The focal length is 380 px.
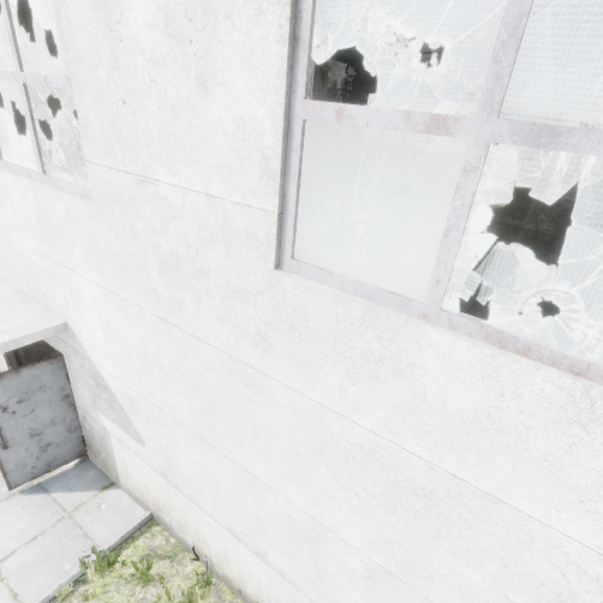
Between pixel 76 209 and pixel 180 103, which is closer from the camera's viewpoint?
pixel 180 103

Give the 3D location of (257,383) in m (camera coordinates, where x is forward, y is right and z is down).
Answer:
(3.38, -0.39, 0.74)

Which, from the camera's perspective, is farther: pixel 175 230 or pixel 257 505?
pixel 257 505

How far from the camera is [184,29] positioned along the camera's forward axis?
8.77 ft

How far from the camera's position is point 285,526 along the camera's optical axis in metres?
3.84

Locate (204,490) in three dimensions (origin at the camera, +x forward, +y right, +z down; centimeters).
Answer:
(464, -120, 236)

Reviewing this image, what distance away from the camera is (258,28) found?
7.71 feet

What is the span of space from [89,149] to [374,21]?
39.3 feet

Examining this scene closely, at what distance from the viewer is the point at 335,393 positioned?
2865mm

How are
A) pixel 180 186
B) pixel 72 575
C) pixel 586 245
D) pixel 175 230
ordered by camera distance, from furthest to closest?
pixel 586 245, pixel 72 575, pixel 175 230, pixel 180 186

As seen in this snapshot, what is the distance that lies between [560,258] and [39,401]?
1770 centimetres

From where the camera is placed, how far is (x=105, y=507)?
6106 mm

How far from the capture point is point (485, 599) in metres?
2.62

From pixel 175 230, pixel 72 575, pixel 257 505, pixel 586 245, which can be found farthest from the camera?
pixel 586 245

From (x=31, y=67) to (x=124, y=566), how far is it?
10214mm

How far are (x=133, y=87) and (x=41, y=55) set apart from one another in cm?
828

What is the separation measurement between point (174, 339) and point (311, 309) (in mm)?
1846

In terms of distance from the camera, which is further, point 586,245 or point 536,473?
point 586,245

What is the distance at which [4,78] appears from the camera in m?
4.40

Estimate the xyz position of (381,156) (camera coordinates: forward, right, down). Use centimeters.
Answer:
(1861, 379, -677)

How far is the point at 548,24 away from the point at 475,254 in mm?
8829

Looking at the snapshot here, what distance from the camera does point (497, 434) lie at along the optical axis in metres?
2.21

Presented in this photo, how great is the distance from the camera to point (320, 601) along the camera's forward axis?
390 centimetres
